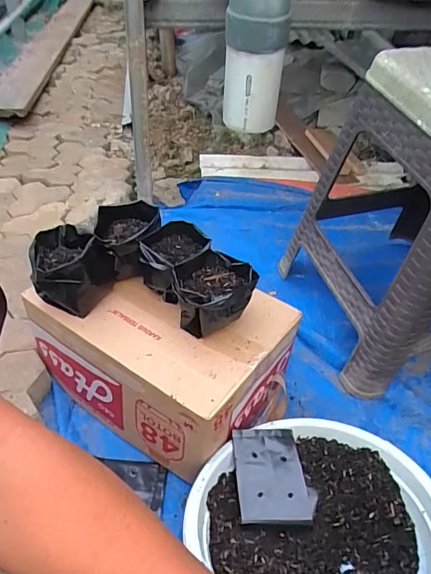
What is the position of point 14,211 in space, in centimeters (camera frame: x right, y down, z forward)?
(-54.2, -20.4, 117.8)

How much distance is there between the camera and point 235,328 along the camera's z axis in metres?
0.652

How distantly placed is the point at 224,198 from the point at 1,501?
1049 millimetres

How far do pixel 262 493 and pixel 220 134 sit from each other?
1.212 meters

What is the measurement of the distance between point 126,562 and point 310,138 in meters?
1.340

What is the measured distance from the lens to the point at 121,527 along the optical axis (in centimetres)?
23.4

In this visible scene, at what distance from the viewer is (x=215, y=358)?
60.6cm

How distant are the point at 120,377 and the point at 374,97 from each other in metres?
0.534

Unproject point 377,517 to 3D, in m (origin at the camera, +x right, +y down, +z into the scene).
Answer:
(0.215, 0.307, 0.579)

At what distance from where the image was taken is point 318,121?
152.6cm

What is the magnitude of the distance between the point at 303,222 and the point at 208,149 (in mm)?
799

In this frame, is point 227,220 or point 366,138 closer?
point 227,220

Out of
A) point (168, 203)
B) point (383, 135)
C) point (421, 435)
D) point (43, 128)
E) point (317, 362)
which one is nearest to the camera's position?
point (383, 135)

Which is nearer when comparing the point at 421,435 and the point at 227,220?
the point at 421,435

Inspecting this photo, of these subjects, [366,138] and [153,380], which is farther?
[366,138]

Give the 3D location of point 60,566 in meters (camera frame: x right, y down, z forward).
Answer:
(-0.078, 0.141, 0.220)

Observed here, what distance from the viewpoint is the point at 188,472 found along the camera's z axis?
644mm

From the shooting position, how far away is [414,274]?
60.0cm

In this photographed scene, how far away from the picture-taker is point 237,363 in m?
0.598

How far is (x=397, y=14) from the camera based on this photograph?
989 mm

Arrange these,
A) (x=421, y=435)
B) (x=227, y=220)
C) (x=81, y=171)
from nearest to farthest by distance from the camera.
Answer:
1. (x=421, y=435)
2. (x=227, y=220)
3. (x=81, y=171)

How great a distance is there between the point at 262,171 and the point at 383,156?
0.479 meters

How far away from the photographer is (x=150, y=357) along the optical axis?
602 millimetres
